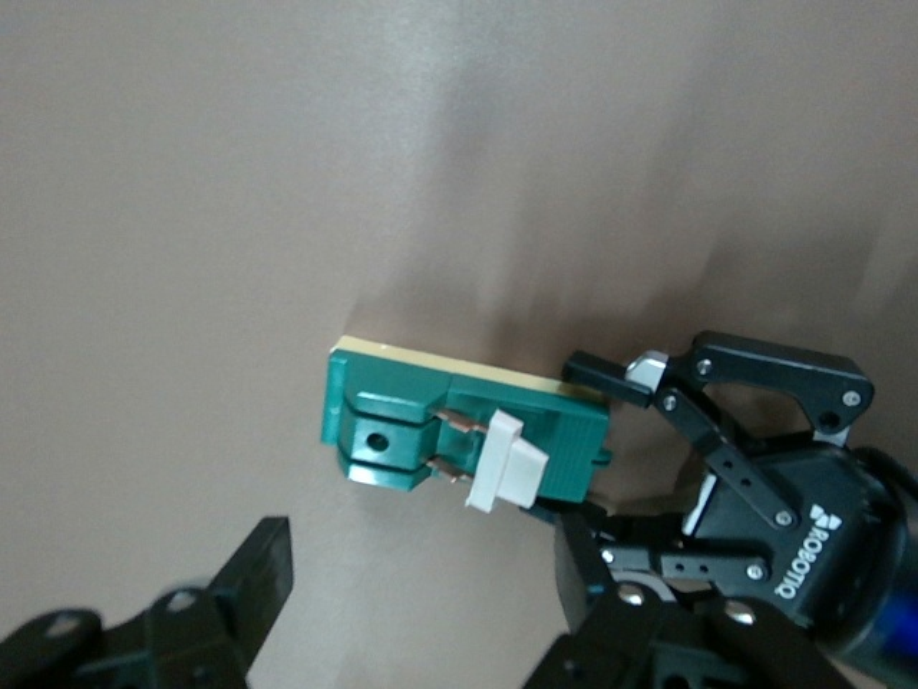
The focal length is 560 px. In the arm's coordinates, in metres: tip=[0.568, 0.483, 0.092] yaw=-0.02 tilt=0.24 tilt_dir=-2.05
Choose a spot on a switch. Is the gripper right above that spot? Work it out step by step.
Switch: pixel (459, 428)
Where the gripper would land: (452, 439)
Gap right in the image ≈ 0.004 m
Gap up in the image ≈ 0.010 m
Image right, in the arm's axes = (cos(yaw), sin(yaw)) = (cos(-0.02), sin(-0.02)) = (1.000, -0.020)
Image up, in the arm's axes = (-sin(yaw), cos(yaw)) = (0.020, 1.000)
Move = gap right × image right + gap up × image up = 0.004 × (1.000, -0.020) + 0.010 × (0.020, 1.000) = (0.004, 0.010) m
Target = tip + move = (0.568, 0.483) + (0.004, 0.010) = (0.572, 0.493) m
Distance to move = √(0.004² + 0.010²) = 0.011 m
Lined up (within 0.02 m)? 0.011 < 0.02, so yes
